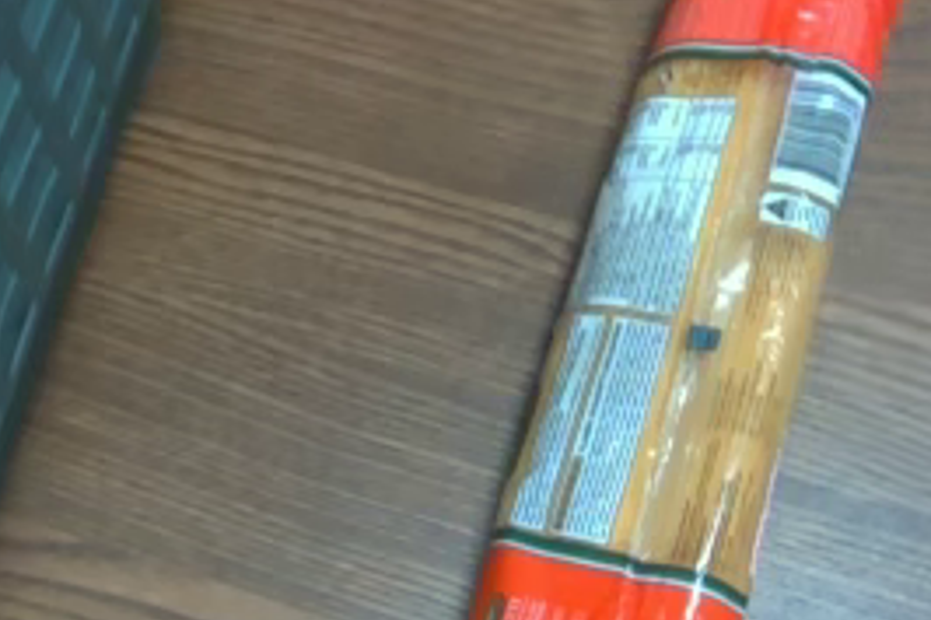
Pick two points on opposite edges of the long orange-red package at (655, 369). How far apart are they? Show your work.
True size ≈ 7.6 cm
Edges: (551, 347), (791, 399)
Size in pixels = √((791 − 551)² + (399 − 347)²) = 246 px
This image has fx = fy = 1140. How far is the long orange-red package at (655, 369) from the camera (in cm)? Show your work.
Distance = focal length × true size ÷ size in pixels = 1140 × 7.6 ÷ 246 = 35.2 cm
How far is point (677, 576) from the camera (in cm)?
32.8
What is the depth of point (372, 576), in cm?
37.3
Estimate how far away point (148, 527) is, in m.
0.383
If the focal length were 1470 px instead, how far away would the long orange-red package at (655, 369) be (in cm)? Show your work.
Distance = focal length × true size ÷ size in pixels = 1470 × 7.6 ÷ 246 = 45.4 cm
